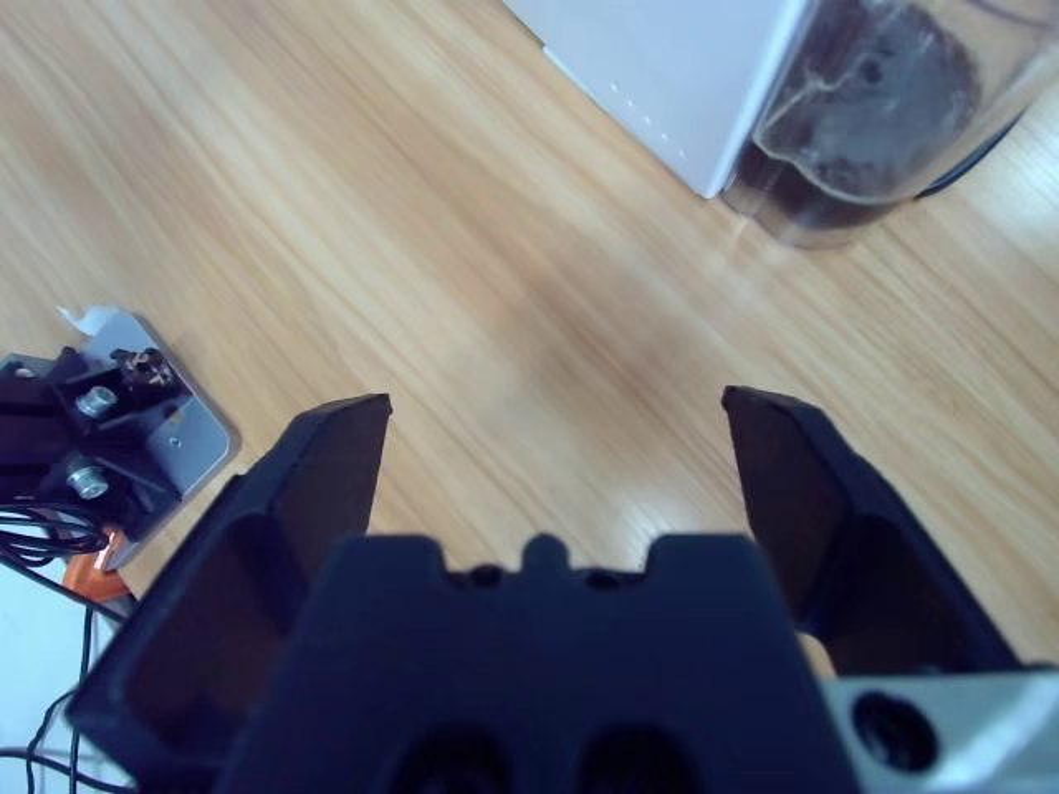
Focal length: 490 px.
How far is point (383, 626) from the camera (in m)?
0.049
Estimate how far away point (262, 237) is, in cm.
27.8
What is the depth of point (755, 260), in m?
0.249
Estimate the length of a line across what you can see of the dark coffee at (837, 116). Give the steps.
Physical span ≈ 5.8 cm
Edge pixels: (782, 87), (927, 164)
Span in the image = √((927 - 782)² + (164 - 87)²) = 164 px
